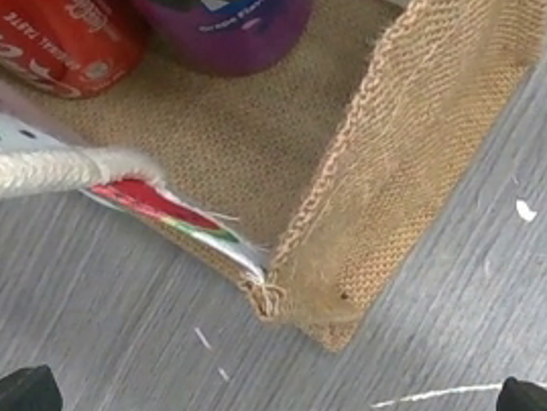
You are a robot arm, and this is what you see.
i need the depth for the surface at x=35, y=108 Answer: 330 mm
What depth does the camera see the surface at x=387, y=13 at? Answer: 328 mm
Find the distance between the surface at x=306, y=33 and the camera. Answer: 333 mm
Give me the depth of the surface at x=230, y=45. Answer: 300 mm
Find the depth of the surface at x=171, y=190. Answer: 329 mm
